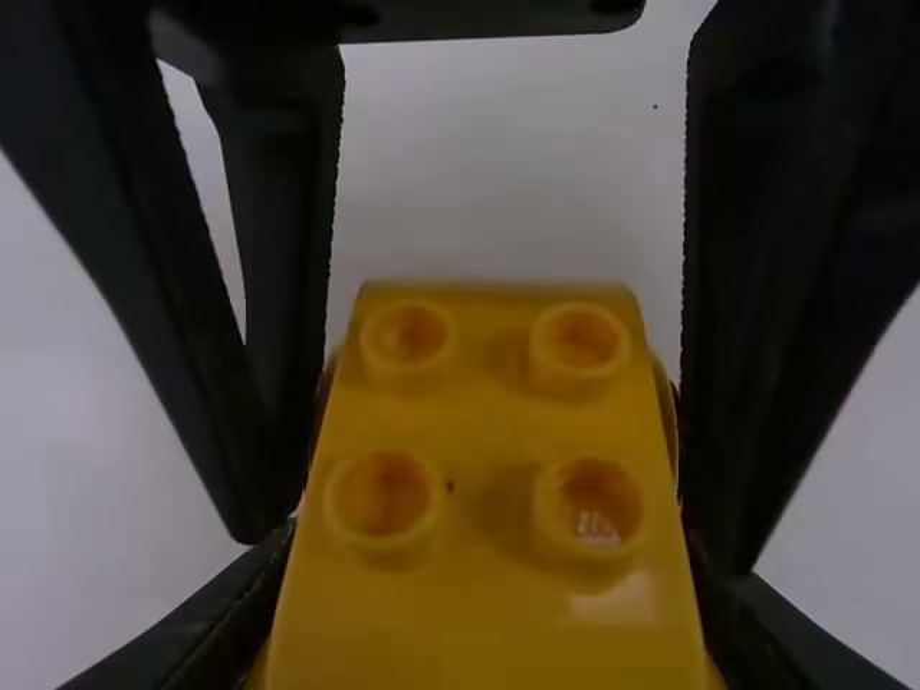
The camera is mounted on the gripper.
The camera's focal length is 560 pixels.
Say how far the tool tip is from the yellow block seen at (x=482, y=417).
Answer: 46 mm
